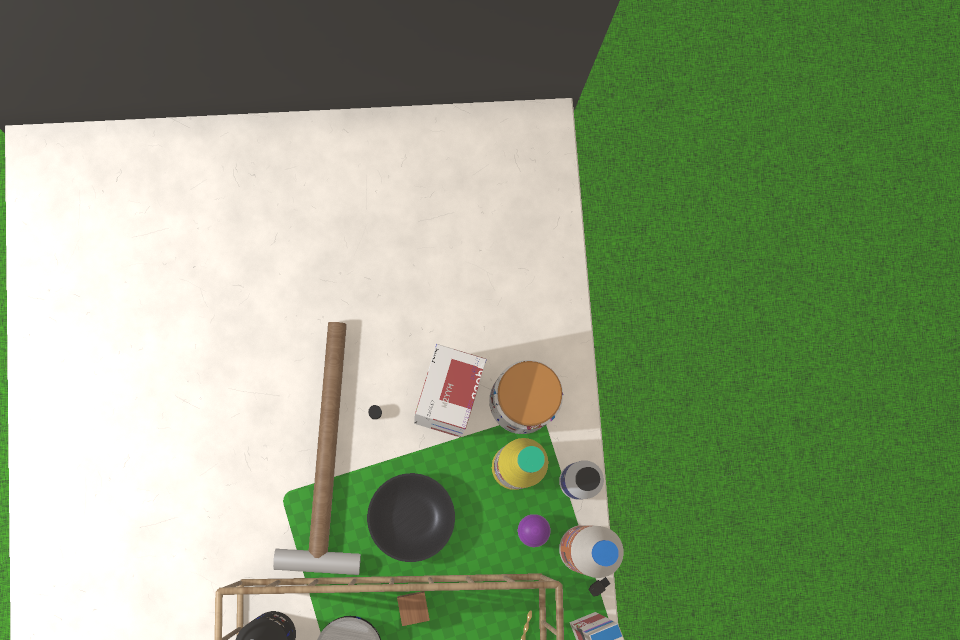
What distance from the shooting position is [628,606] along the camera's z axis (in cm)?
222.3

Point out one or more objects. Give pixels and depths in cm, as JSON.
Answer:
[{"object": "box", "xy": [449, 390], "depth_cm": 146.8}]

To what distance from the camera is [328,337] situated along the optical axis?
5.283 feet

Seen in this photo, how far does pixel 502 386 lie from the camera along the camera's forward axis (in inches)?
59.78

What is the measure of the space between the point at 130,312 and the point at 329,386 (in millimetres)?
288

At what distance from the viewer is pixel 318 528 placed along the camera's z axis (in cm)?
156.5

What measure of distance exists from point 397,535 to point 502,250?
41.0 centimetres

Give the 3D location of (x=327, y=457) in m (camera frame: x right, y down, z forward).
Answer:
(-0.199, 0.179, 1.580)

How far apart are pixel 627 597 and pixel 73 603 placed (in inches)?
41.24

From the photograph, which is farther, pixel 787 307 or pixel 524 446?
pixel 787 307

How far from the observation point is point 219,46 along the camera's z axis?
56.46 inches

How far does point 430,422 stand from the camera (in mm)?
1521

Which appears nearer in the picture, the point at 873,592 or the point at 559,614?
the point at 559,614

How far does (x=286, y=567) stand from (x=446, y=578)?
8.16 inches

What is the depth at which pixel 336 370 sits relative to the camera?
5.250ft

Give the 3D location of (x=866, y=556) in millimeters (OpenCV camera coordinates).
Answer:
(722, 442, 2264)

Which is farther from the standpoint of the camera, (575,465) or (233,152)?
(233,152)

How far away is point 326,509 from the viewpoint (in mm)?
1572
